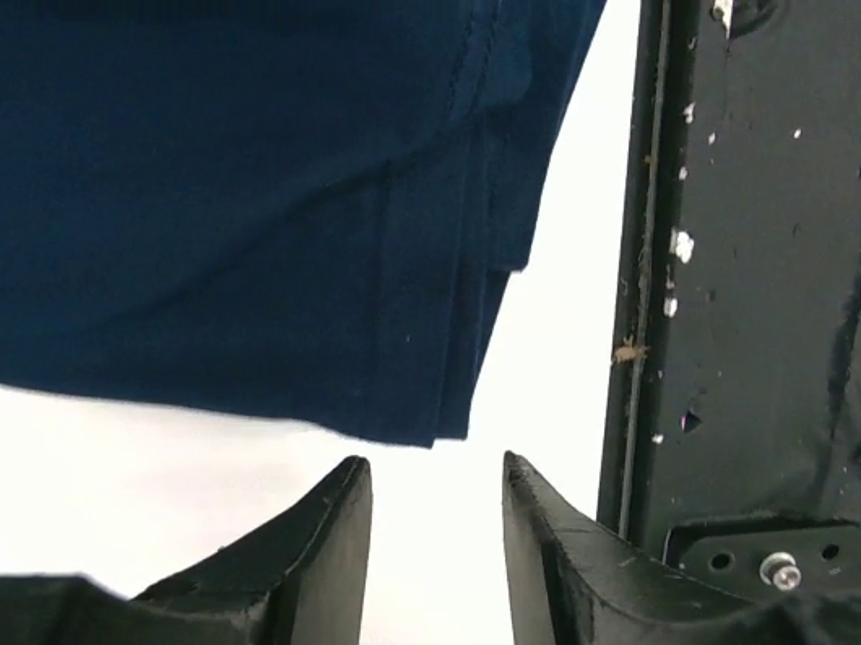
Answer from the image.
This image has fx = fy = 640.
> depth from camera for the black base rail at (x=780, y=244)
18.8 centimetres.
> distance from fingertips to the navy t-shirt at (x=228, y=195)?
9.3 centimetres.
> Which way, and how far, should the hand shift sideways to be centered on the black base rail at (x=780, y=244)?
Right 10.3 centimetres.
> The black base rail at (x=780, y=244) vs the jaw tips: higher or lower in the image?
Higher.
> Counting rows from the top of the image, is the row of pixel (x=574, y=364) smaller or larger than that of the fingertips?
Smaller.
